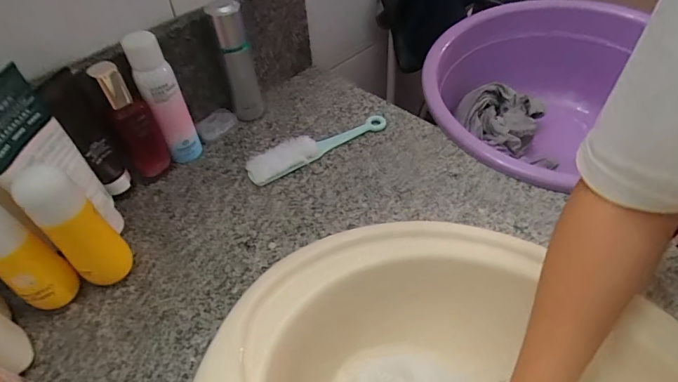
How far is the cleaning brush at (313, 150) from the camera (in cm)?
55.5
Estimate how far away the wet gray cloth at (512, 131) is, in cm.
73.1
